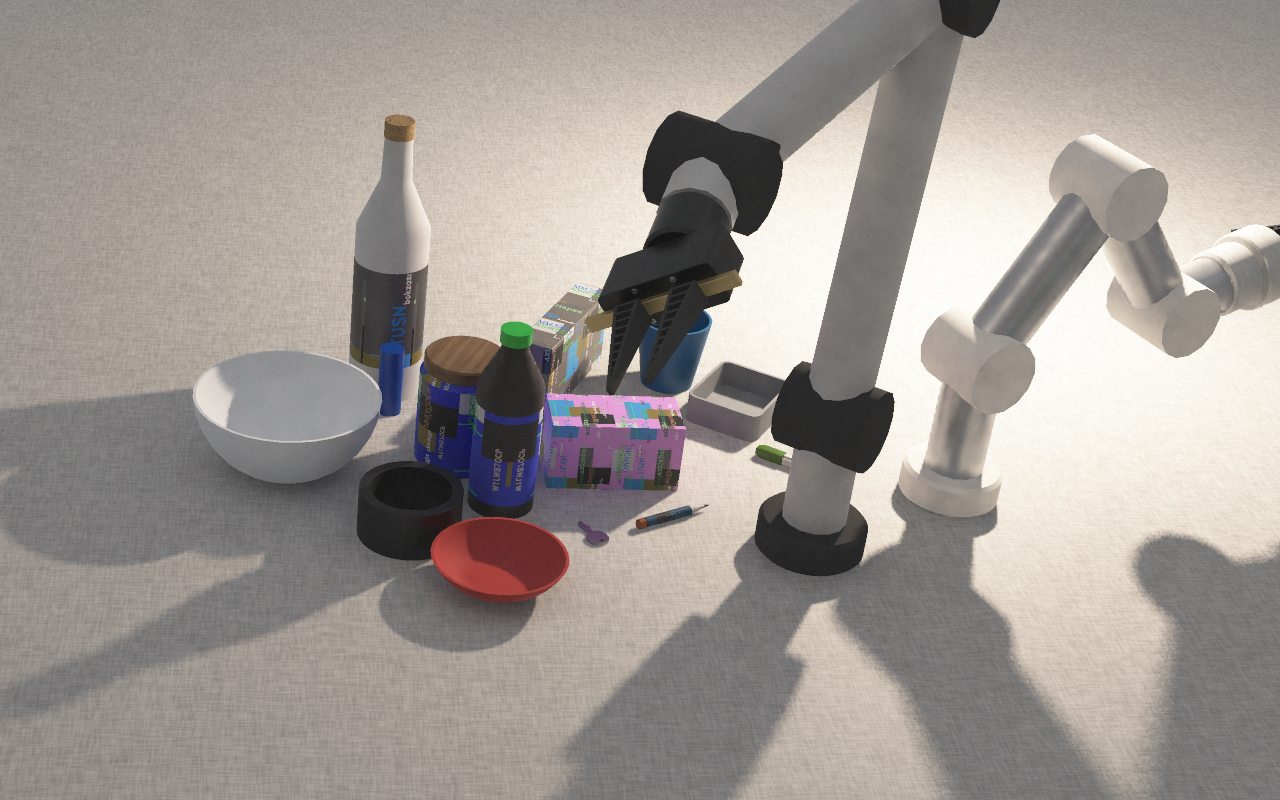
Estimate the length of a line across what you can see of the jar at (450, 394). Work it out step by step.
Physical span ~ 13.0 cm
Endpoints: (434, 464), (464, 336)
Span in pixels = sqrt((464 - 434)**2 + (464 - 336)**2) = 131 px
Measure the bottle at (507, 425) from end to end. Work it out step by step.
Physical span ~ 19.5 cm
Endpoints: (499, 516), (517, 322)
Span in pixels = sqrt((517 - 499)**2 + (516 - 322)**2) = 195 px
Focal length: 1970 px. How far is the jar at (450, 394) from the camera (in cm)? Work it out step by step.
Depth = focal length * physical span / span in pixels = 1970 * 13.0 / 131 = 195.5 cm
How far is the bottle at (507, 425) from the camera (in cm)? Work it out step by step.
Depth = focal length * physical span / span in pixels = 1970 * 19.5 / 195 = 197.0 cm
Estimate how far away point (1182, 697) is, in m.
1.767
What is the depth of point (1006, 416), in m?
2.197
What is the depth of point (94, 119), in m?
2.630
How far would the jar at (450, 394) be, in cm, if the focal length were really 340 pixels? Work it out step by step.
Depth = focal length * physical span / span in pixels = 340 * 13.0 / 131 = 33.7 cm
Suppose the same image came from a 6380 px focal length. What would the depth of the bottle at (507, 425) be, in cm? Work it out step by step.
Depth = focal length * physical span / span in pixels = 6380 * 19.5 / 195 = 638.0 cm
